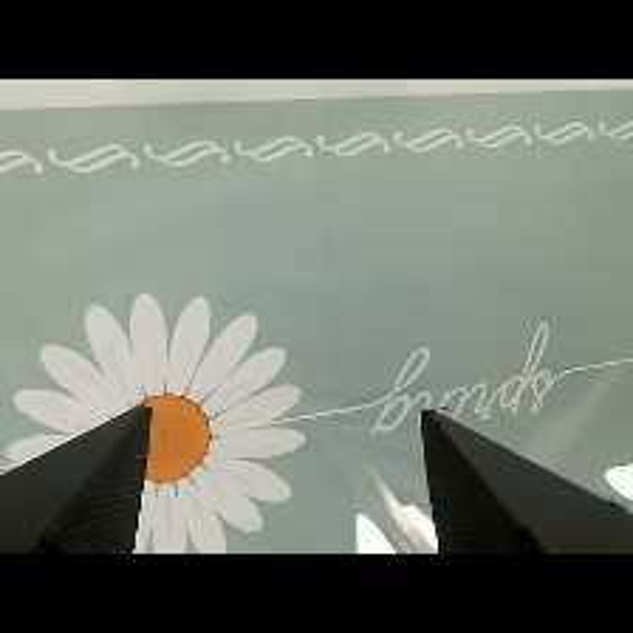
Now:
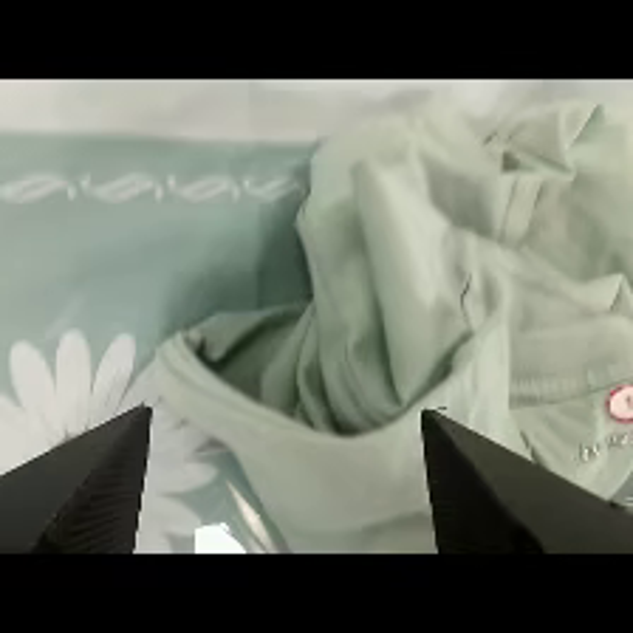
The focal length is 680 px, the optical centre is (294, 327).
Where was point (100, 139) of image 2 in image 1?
[161, 104]
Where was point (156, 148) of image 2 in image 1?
[219, 108]
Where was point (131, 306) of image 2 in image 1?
[202, 270]
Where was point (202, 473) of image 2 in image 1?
[285, 439]
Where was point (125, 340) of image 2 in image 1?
[199, 304]
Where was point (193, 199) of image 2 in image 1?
[261, 158]
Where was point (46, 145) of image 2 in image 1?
[109, 114]
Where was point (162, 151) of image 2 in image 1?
[225, 111]
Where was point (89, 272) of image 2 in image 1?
[158, 237]
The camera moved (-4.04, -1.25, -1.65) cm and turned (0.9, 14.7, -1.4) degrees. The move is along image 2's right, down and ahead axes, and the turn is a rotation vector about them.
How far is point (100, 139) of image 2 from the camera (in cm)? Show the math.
In image 1: (161, 104)
Lens distortion: small
With the camera's turn undone = (161, 104) rotated by (-0.9, -14.7, 1.4) degrees = (-27, 91)
Disparity in x = -27 − 100 = -127 px
Pixels from centre = -27 − 294 = -321 px
Depth = (focal length × move right − pixels from centre × move ahead) / disparity = (680 × (-4.04) − (-321) × (-1.65)) / (-127) = (-2747.2 − 529.65) / (-127) = -3276.85 / (-127) = 25.8 cm
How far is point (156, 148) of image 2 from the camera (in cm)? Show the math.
In image 1: (219, 108)
Lens distortion: small
With the camera's turn undone = (219, 108) rotated by (-0.9, -14.7, 1.4) degrees = (40, 102)
Disparity in x = 40 − 156 = -116 px
Pixels from centre = 40 − 294 = -254 px
Depth = (focal length × move right − pixels from centre × move ahead) / disparity = (680 × (-4.04) − (-254) × (-1.65)) / (-116) = (-2747.2 − 419.1) / (-116) = -3166.3 / (-116) = 27.3 cm
